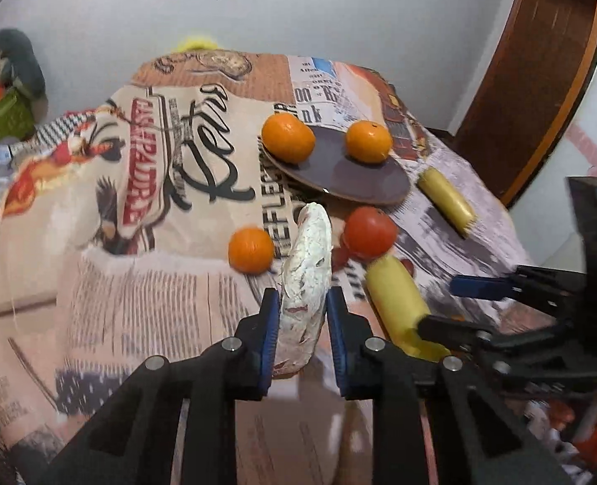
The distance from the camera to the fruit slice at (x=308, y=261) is 0.126 m.
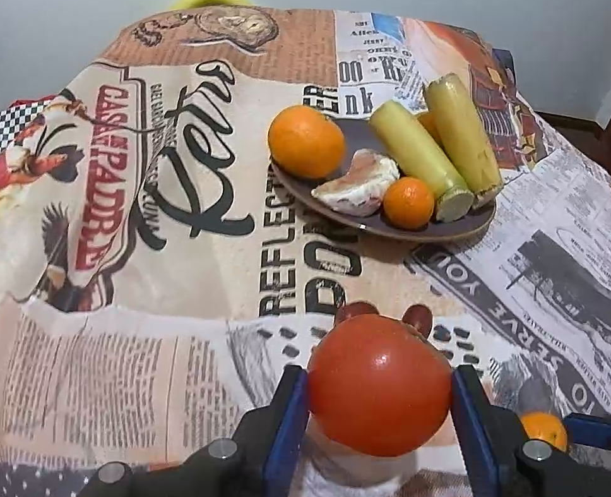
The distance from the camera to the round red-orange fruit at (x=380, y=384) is 0.103 m.
